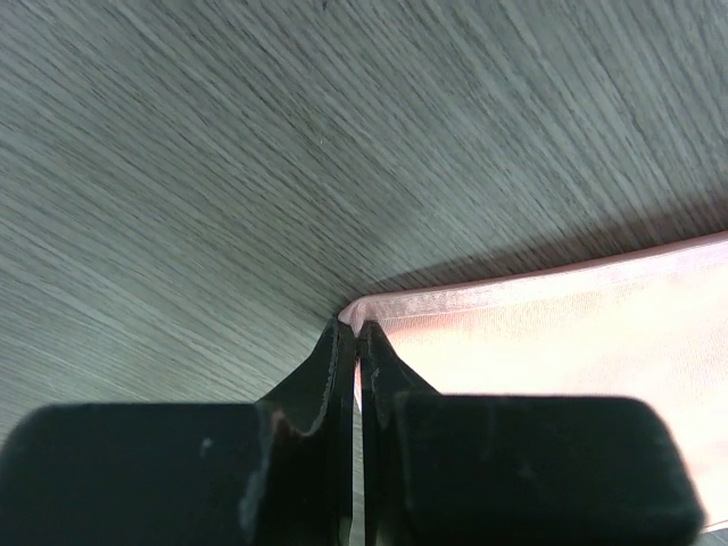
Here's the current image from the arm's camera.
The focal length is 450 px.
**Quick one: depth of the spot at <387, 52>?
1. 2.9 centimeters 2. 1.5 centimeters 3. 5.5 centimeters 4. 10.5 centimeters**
4

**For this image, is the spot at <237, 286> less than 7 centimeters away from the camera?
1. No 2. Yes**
1

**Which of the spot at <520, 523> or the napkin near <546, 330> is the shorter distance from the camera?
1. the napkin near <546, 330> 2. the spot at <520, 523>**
2

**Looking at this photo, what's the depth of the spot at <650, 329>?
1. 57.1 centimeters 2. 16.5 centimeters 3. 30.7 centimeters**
2

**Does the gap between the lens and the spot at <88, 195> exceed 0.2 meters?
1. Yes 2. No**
2

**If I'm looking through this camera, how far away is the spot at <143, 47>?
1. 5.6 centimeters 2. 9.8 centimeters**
2

